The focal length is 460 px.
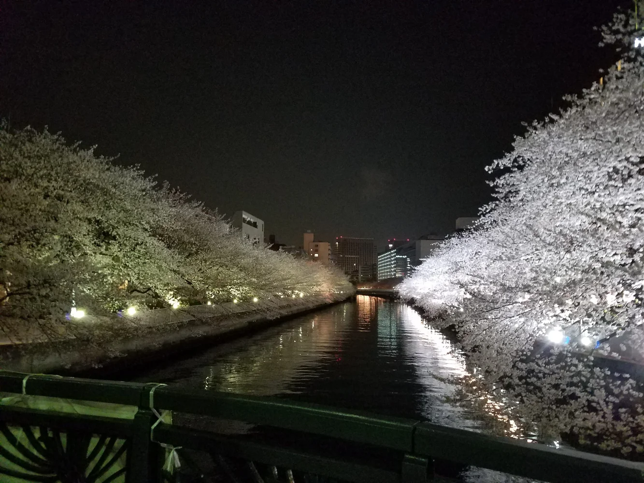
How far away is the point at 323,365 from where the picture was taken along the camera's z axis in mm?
16656

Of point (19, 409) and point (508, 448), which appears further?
point (19, 409)

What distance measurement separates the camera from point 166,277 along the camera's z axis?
18.9 metres

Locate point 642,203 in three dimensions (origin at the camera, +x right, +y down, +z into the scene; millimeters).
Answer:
(5211, -625, 7535)

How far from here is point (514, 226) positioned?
14.2 m

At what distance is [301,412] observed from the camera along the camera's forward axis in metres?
2.18

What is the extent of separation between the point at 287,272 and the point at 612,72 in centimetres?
3741

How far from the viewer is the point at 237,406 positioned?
7.61 feet

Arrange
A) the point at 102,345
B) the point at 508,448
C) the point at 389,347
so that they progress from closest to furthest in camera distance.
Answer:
the point at 508,448, the point at 102,345, the point at 389,347

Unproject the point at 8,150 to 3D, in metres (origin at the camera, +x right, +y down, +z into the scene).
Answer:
(-9.36, -2.70, 13.83)

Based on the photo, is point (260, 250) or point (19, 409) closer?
point (19, 409)

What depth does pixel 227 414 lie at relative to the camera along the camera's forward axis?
231cm

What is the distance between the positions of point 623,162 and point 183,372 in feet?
44.6

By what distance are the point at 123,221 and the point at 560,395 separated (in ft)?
50.1

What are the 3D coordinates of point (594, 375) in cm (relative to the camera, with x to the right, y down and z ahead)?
(475, 232, 805)

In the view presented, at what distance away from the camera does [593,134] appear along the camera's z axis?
339 inches

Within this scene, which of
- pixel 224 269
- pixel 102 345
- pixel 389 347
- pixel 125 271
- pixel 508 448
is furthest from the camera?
pixel 224 269

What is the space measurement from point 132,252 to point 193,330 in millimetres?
5028

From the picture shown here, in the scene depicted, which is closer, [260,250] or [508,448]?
[508,448]

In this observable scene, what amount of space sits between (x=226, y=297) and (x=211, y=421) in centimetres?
2024

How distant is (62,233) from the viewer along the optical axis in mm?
13531

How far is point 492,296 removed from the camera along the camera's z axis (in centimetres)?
1087

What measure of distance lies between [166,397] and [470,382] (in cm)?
1332
